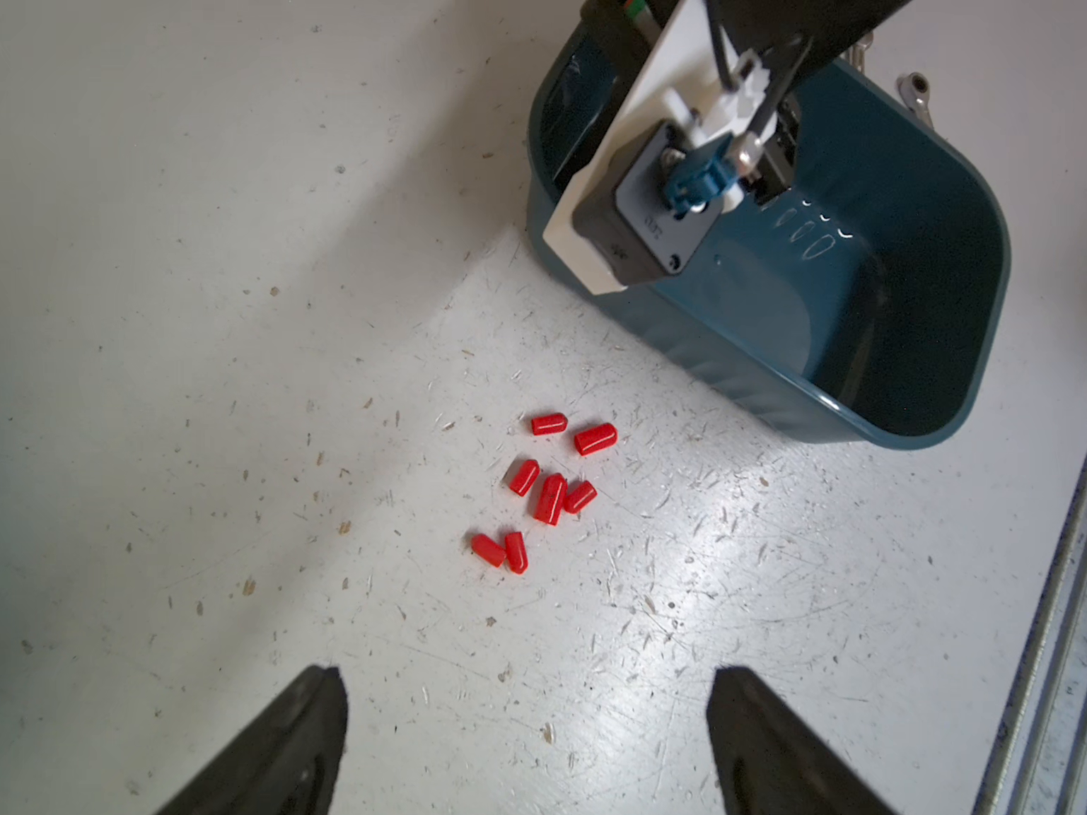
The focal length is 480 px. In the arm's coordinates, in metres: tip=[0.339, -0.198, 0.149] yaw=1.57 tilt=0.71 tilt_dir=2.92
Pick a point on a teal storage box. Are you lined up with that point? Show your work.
Teal storage box: at (830, 307)
Going straight down, the gripper lands at: (476, 597)
Error right in the image: about 0.217 m
Error up in the image: about 0.154 m
Image right, in the arm's axes = (cos(yaw), sin(yaw)) = (cos(1.57), sin(1.57)) = (0.001, 1.000)
Image up, in the arm's axes = (-sin(yaw), cos(yaw)) = (-1.000, 0.001)
Move = error right * image right + error up * image up = 0.217 * (0.001, 1.000) + 0.154 * (-1.000, 0.001) = (-0.154, 0.217) m
New position = tip + move = (0.339, -0.198) + (-0.154, 0.217) = (0.185, 0.019) m
Length of the move = sqrt((-0.154)^2 + 0.217^2) = 0.266 m
Lined up (within 0.02 m)? 0.266 >= 0.02, so no
